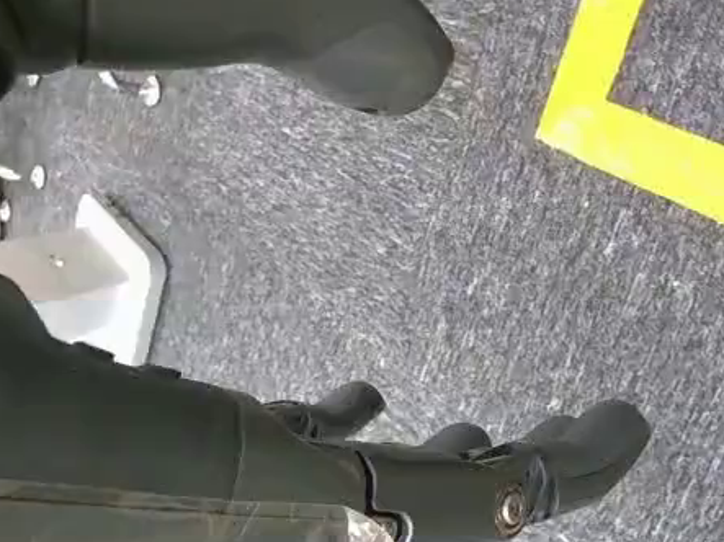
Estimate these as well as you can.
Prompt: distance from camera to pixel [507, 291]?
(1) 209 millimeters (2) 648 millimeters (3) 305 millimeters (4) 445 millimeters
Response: 2

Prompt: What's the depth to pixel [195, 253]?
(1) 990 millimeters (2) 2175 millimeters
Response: 1

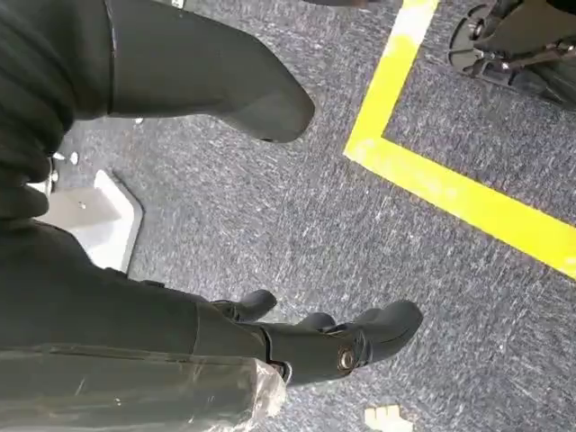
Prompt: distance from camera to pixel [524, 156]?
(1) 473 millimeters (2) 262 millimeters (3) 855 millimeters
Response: 1

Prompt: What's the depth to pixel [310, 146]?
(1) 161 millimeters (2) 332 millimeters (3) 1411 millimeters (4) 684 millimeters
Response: 4

